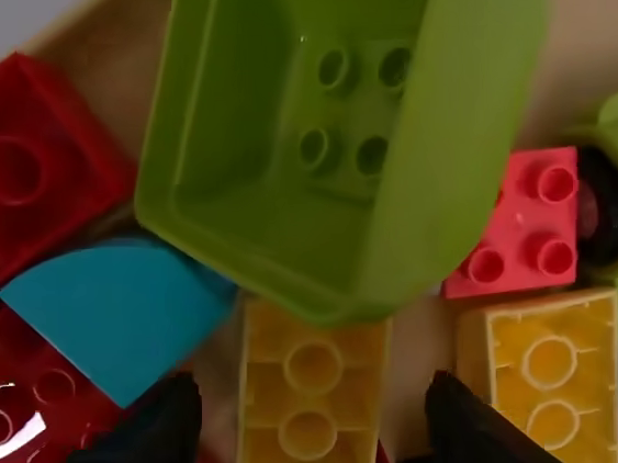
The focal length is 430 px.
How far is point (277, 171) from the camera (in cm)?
9.9
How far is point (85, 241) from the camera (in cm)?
9.4
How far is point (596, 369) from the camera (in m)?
0.102
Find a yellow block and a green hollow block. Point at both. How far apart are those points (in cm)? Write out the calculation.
Yellow block: pixel (310, 380), depth ≈ 9.6 cm
Green hollow block: pixel (336, 115), depth ≈ 8.8 cm
Gap in the image plane ≈ 5.7 cm
Depth gap = 9.6 − 8.8 = 0.8 cm
Distance = √(gap in the image plane² + depth gap²) = √(5.7² + 0.8²) = 5.8 cm
